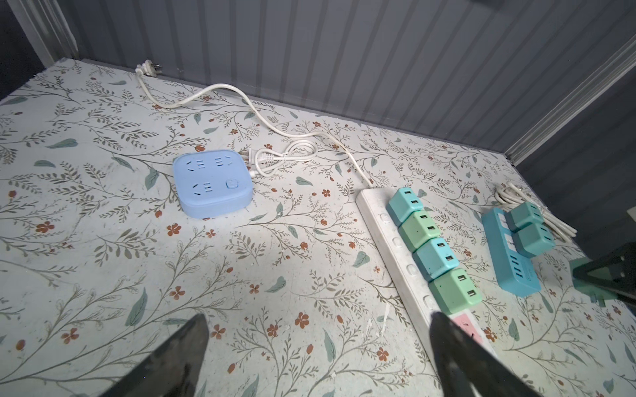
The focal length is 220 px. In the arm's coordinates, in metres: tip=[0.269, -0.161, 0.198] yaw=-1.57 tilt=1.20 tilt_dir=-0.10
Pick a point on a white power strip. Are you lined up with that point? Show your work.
White power strip: pixel (385, 227)
Going straight down, the gripper lands at: (269, 375)
Offset right in the image: about 0.154 m
Offset up in the image: about 0.176 m
Image right, in the arm's axes = (cos(yaw), sin(yaw)) = (cos(-1.57), sin(-1.57)) = (0.001, -1.000)
Image up, in the arm's axes = (-sin(yaw), cos(yaw)) = (1.000, 0.001)
Move = offset right * image right + offset up * image up = 0.154 * (0.001, -1.000) + 0.176 * (1.000, 0.001) = (0.176, -0.154) m
New position = tip + move = (0.269, -0.161) + (0.176, -0.154) = (0.445, -0.315) m
Distance to move = sqrt(0.176^2 + (-0.154)^2) = 0.234 m
Lined up (within 0.02 m)? 0.234 >= 0.02, so no
